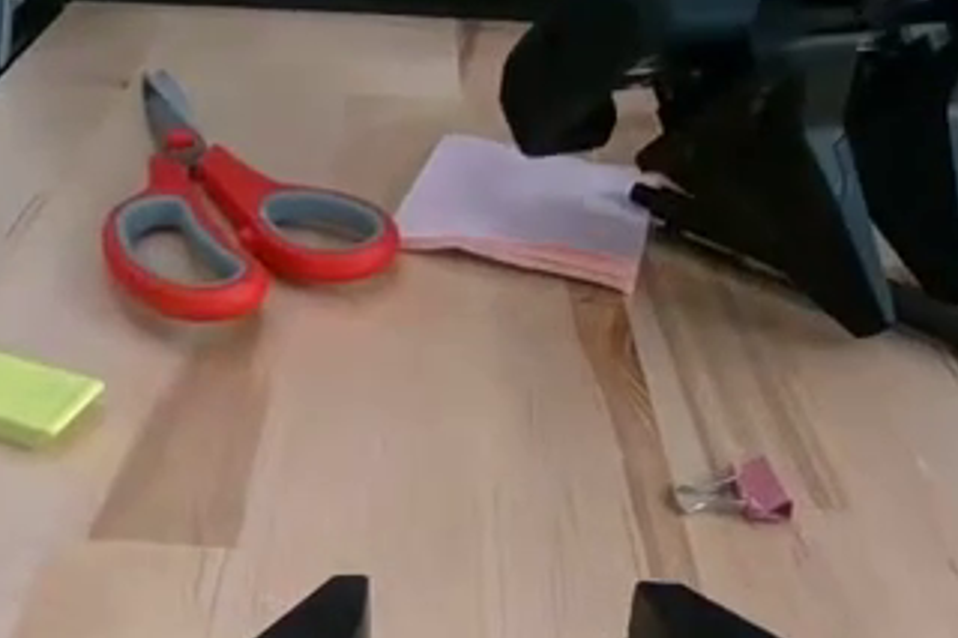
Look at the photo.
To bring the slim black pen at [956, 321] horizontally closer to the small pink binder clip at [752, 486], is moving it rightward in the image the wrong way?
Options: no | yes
yes
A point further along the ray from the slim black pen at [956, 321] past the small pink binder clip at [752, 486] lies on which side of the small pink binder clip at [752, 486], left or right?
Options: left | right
left
